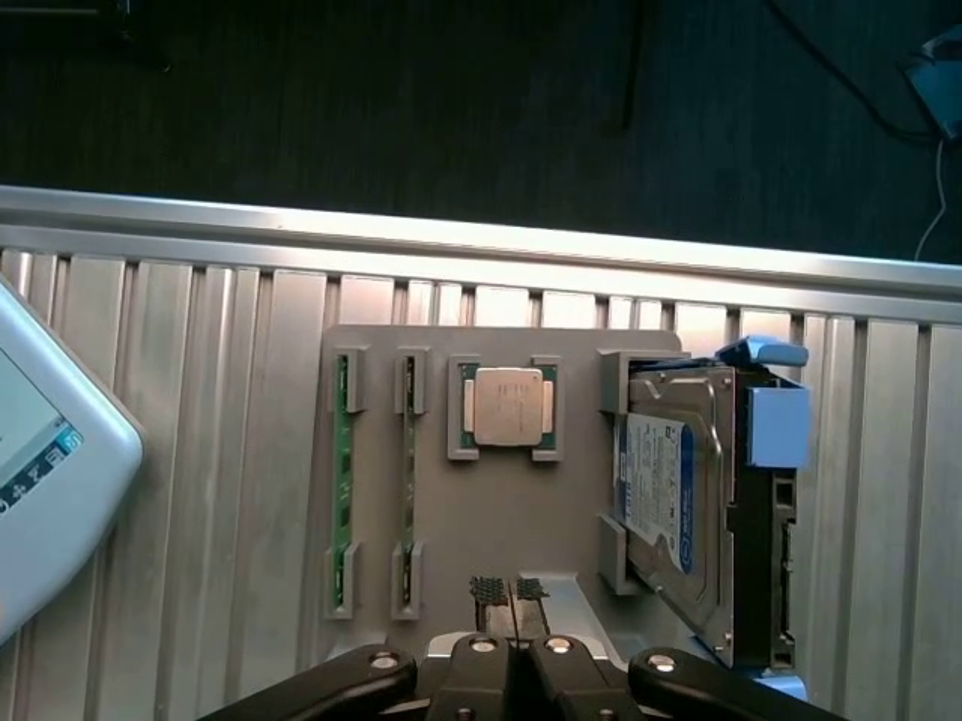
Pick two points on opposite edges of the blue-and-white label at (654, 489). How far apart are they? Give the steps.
True size ~ 5.8 cm
Edges: (654, 416), (654, 544)
Size in pixels = 544 - 416 = 128 px
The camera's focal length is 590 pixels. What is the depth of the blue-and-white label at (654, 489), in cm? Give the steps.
Depth = focal length * true size / size in pixels = 590 * 5.8 / 128 = 26.7 cm
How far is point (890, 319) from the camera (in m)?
0.36
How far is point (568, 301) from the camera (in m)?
0.36
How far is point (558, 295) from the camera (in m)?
0.36
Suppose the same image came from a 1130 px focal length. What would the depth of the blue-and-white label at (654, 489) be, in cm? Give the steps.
Depth = focal length * true size / size in pixels = 1130 * 5.8 / 128 = 51.2 cm
